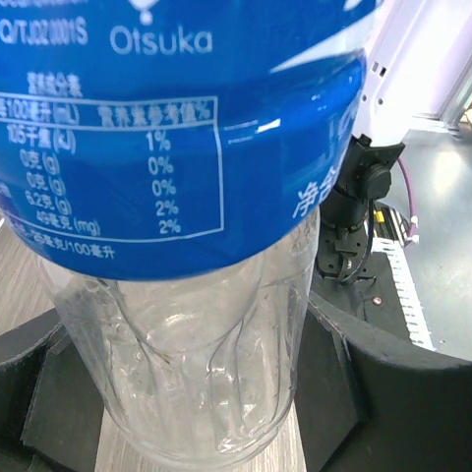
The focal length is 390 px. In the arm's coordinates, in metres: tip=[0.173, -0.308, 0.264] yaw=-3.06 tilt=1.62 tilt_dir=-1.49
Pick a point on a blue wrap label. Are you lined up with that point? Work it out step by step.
Blue wrap label: at (149, 140)
Spot straight below the gripper: (192, 451)
Gap right in the image ≈ -0.009 m
Gap up in the image ≈ -0.046 m (as if seen from straight overhead; perspective puts the point's pixel above the landing spot)
Image right, in the arm's axes = (cos(yaw), sin(yaw)) = (cos(-3.06), sin(-3.06)) = (-0.997, -0.082)
Image up, in the arm's axes = (-sin(yaw), cos(yaw)) = (0.082, -0.997)
Move = gap right × image right + gap up × image up = -0.009 × (-0.997, -0.082) + (-0.046) × (0.082, -0.997) = (0.005, 0.047) m
New position = tip + move = (0.173, -0.308) + (0.005, 0.047) = (0.178, -0.261) m
Distance to move = √(0.005² + 0.047²) = 0.047 m
Lined up (within 0.02 m)? 0.047 ≥ 0.02, so no
